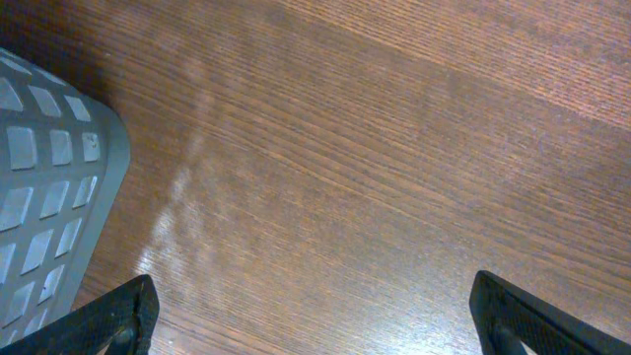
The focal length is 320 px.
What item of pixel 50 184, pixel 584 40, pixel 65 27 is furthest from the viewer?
pixel 65 27

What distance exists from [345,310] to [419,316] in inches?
2.16

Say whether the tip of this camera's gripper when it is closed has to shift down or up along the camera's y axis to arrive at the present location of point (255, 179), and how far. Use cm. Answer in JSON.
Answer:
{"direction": "up", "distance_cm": 3.2}

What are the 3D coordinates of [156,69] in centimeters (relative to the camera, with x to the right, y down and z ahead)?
(-12.1, -8.3, 24.1)

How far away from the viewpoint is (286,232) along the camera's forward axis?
243 mm

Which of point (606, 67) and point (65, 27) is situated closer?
point (606, 67)

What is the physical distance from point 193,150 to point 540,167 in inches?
9.78

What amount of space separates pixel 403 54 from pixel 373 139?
0.061m

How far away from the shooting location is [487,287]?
0.086 m

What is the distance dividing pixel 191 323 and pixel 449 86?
269 millimetres

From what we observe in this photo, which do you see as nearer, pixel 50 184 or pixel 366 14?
pixel 50 184

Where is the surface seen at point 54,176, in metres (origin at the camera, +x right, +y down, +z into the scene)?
(-0.142, -0.001, 0.172)

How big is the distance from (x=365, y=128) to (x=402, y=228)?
77 mm

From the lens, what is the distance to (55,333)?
0.061 metres

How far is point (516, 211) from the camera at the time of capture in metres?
0.220

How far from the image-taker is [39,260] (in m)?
0.190

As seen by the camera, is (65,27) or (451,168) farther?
(65,27)

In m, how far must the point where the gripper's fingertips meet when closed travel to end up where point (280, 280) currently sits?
0.161

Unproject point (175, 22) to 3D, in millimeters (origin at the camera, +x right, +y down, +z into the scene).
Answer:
(-105, -116, 236)

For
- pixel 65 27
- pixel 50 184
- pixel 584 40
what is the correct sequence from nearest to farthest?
pixel 50 184 < pixel 584 40 < pixel 65 27

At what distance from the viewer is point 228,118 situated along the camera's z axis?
23.9 centimetres

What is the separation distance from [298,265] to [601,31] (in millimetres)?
257

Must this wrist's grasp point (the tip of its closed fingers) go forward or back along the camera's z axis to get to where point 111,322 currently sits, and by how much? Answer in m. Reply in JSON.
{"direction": "back", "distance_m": 0.022}

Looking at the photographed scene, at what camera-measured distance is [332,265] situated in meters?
0.241

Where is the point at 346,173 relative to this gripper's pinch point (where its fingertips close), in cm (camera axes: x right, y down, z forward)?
(2.3, -3.7, 13.7)

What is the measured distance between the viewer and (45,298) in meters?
0.217

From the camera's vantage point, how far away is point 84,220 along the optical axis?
223 mm
